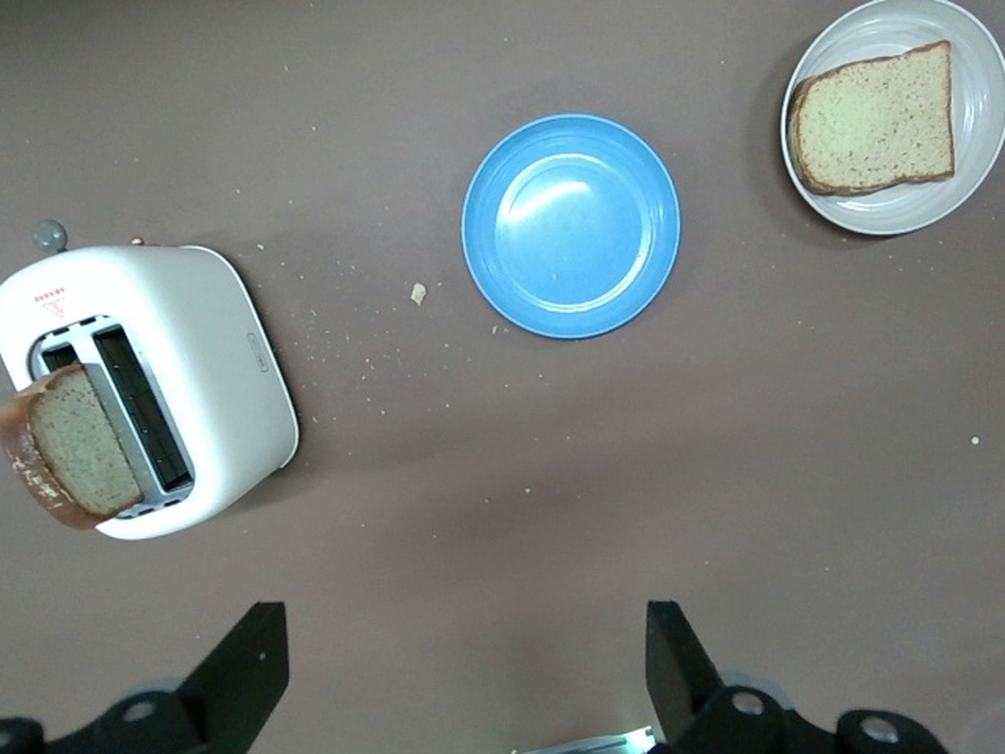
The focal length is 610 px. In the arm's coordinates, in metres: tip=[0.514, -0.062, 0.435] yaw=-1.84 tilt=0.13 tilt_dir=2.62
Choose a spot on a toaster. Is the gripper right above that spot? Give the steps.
Toaster: pixel (162, 325)
Spot straight below the gripper: (512, 349)
Error right in the picture ≈ -0.251 m
Error up in the picture ≈ 0.047 m
Picture right, in the arm's axes = (cos(yaw), sin(yaw)) = (cos(-1.84), sin(-1.84)) = (-0.266, -0.964)
Picture up, in the arm's axes = (-sin(yaw), cos(yaw)) = (0.964, -0.266)
Move = error right × picture right + error up × picture up = -0.251 × (-0.266, -0.964) + 0.047 × (0.964, -0.266) = (0.112, 0.229) m
New position = tip + move = (0.514, -0.062) + (0.112, 0.229) = (0.626, 0.167) m
Distance to move = √(0.112² + 0.229²) = 0.255 m
Lined up (within 0.02 m)? 0.255 ≥ 0.02, so no
